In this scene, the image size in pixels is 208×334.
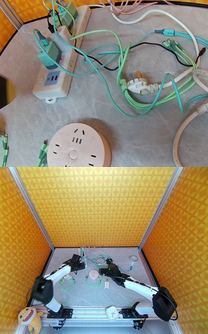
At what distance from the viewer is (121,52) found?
1.034 feet

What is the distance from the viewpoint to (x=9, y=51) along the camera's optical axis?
56.1 cm

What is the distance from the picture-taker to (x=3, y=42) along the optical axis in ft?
2.114

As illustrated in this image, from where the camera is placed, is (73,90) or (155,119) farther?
(73,90)

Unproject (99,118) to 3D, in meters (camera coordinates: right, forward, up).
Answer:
(-0.008, 0.274, -0.059)

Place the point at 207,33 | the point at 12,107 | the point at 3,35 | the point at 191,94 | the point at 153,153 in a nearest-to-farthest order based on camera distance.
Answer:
the point at 153,153
the point at 191,94
the point at 207,33
the point at 12,107
the point at 3,35

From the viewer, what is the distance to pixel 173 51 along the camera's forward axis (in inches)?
11.68

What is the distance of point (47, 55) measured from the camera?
0.998ft

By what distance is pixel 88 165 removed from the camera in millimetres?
208

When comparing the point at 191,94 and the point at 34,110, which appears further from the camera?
the point at 34,110

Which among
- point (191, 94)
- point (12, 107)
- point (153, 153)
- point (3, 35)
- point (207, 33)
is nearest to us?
point (153, 153)

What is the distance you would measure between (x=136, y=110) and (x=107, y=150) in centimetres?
8.1

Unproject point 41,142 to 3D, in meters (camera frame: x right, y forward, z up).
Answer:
(-0.124, 0.288, -0.113)

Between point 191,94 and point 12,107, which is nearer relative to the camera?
point 191,94

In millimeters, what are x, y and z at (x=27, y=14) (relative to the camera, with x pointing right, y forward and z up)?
(-352, 636, 317)

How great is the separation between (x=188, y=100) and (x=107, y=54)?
19.1 centimetres

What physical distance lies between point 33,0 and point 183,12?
55.3 centimetres

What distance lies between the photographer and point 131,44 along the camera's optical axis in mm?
340

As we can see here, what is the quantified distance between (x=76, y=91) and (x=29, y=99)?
0.435 ft

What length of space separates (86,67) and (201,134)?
10.04 inches

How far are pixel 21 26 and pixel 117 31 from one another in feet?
1.807

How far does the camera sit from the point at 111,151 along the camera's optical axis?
237 mm

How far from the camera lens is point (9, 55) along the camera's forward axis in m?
0.544
